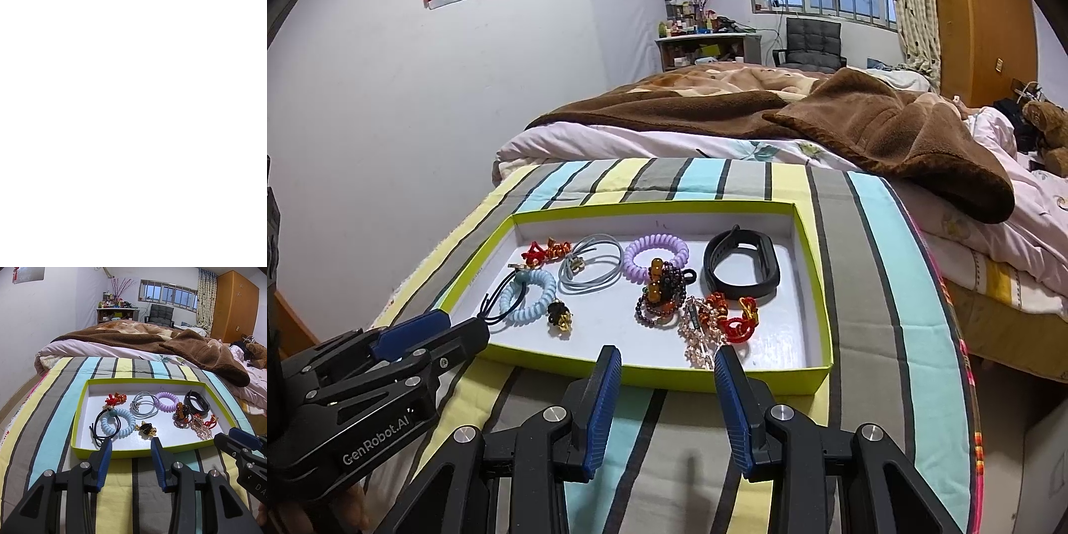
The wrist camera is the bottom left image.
What is the range offset of the brown blanket near (x=204, y=353) behind the teal bead near (x=113, y=413)?
[A] 55 centimetres
[B] 36 centimetres
[C] 24 centimetres
[D] 84 centimetres
B
distance camera the spot at (x=133, y=417)
[A] 20 centimetres
[B] 9 centimetres
[C] 14 centimetres
A
what's the real distance the teal bead near (x=113, y=413) to the brown blanket near (x=204, y=353)
[A] 62 centimetres
[B] 103 centimetres
[C] 174 centimetres
[D] 292 centimetres
A
Depth estimate for the spot at (x=215, y=378), please.
[A] 38 centimetres
[B] 66 centimetres
A
Please tell me the depth of the spot at (x=120, y=352) as seen from the camera.
[A] 392 centimetres
[B] 105 centimetres
[C] 54 centimetres
[D] 203 centimetres
C
